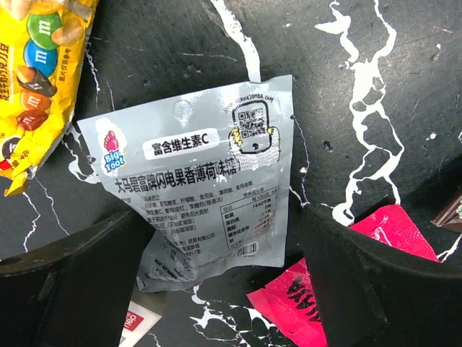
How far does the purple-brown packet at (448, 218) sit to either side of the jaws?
Right 106 mm.
